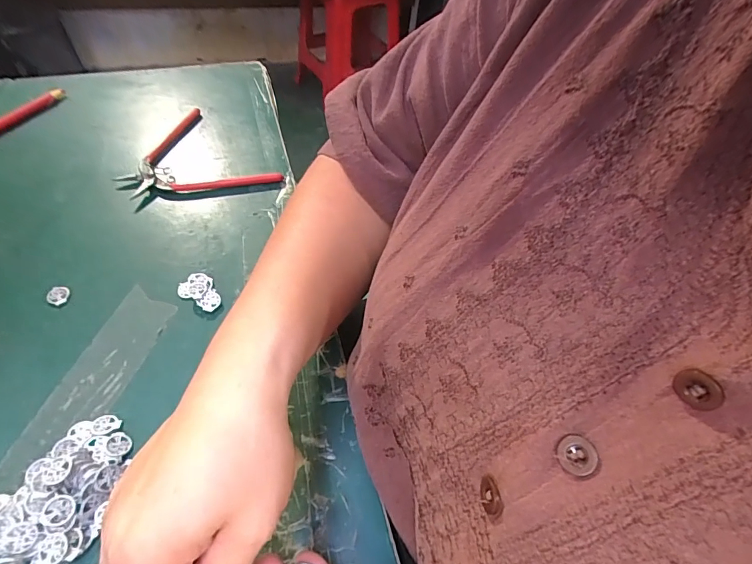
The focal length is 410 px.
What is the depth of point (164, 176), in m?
0.404
